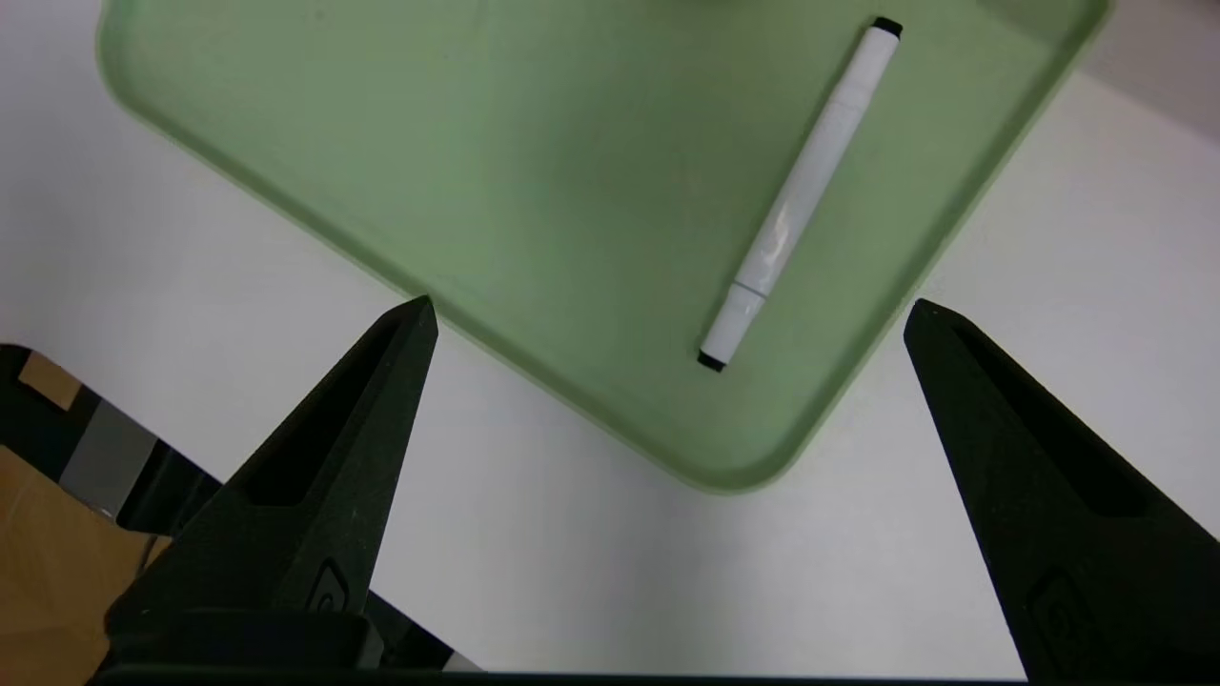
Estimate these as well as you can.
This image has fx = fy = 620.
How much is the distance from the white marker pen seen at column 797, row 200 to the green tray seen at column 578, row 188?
Between the white marker pen seen at column 797, row 200 and the green tray seen at column 578, row 188, the distance is 9.4 centimetres.
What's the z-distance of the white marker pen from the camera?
The picture puts the white marker pen at a depth of 24.7 centimetres.
